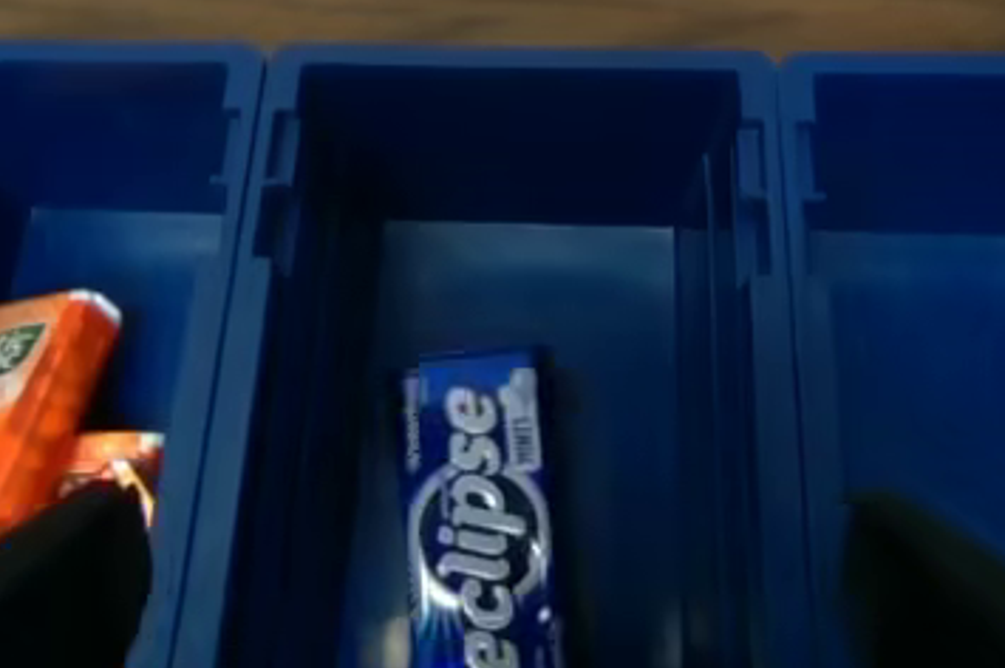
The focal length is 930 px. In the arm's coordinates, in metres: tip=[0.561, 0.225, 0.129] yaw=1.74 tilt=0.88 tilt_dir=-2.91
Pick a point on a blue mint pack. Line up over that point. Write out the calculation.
Blue mint pack: pixel (479, 527)
Going straight down, the gripper lands at: (539, 536)
Gap right in the image ≈ -0.012 m
Gap up in the image ≈ 0.001 m
Image right, in the arm's axes = (cos(yaw), sin(yaw)) = (cos(1.74), sin(1.74)) = (-0.168, 0.986)
Image up, in the arm's axes = (-sin(yaw), cos(yaw)) = (-0.986, -0.168)
Move = gap right · image right + gap up · image up = -0.012 · (-0.168, 0.986) + 0.001 · (-0.986, -0.168) = (0.001, -0.012) m
New position = tip + move = (0.561, 0.225) + (0.001, -0.012) = (0.562, 0.213) m
Distance to move = √(0.001² + (-0.012)²) = 0.012 m
Already lined up (within 0.02 m)? 0.012 < 0.02, so yes
